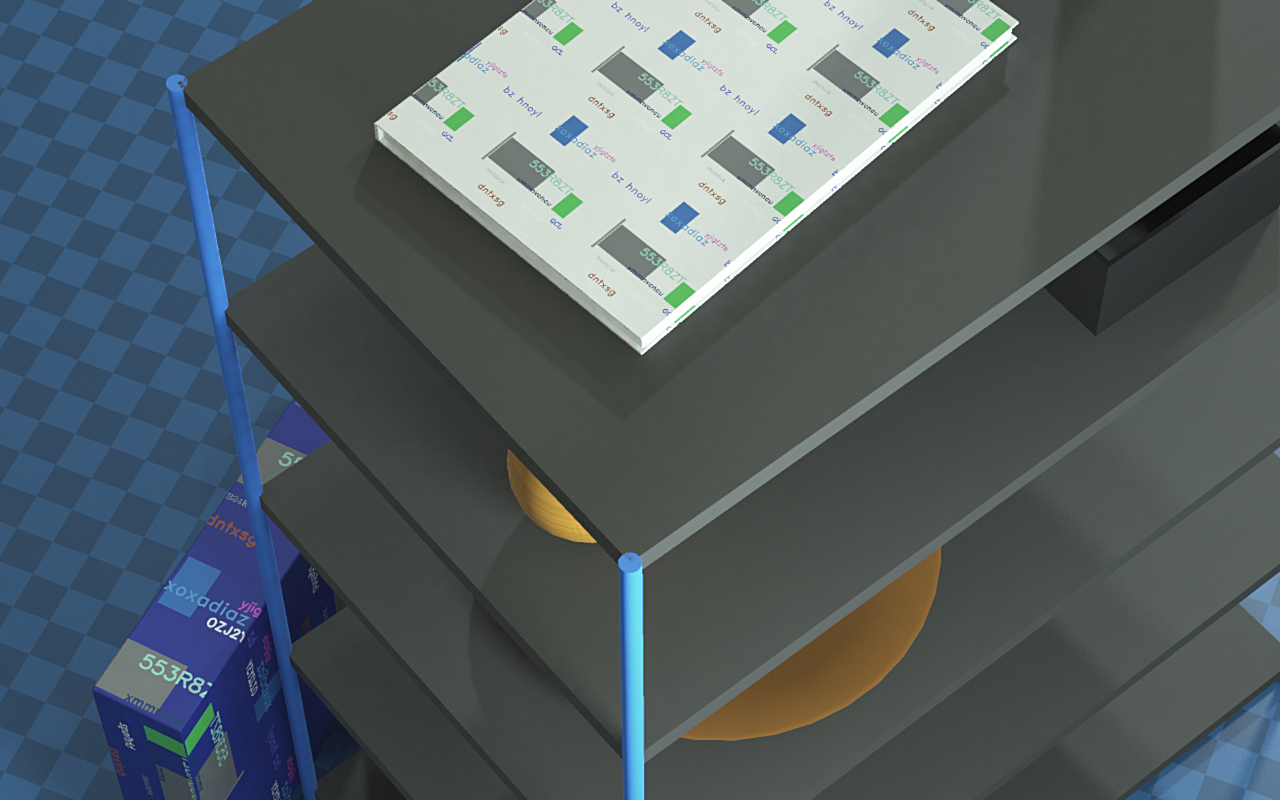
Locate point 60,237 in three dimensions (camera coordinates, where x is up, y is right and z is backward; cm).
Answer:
(10.0, -35.8, -209.5)

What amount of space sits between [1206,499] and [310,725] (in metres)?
0.529

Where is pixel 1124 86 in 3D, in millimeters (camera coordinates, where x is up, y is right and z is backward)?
(125, 193, -1354)

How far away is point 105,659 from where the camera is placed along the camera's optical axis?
1.931 meters

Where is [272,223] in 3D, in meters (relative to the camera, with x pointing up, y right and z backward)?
(0.109, -0.228, -2.100)

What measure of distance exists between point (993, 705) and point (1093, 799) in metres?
0.171

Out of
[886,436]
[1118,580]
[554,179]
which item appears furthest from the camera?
[1118,580]

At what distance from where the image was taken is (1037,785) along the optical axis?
1.872 meters

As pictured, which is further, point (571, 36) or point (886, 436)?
point (886, 436)

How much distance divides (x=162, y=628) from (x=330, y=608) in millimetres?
128

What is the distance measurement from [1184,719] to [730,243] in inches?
27.39

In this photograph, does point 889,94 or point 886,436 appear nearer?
point 889,94

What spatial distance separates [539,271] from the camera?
130.5 cm

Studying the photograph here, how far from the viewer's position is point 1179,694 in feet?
6.244

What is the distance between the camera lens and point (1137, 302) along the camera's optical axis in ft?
4.856

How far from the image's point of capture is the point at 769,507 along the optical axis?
1428mm

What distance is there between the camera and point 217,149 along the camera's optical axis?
2.132m

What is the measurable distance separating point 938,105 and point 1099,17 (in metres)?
0.081

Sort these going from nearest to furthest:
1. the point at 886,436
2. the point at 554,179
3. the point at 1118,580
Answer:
1. the point at 554,179
2. the point at 886,436
3. the point at 1118,580

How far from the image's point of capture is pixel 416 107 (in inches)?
52.61

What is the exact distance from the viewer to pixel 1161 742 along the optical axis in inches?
74.28

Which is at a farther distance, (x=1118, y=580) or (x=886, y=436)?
(x=1118, y=580)

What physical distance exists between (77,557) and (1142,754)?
620 mm
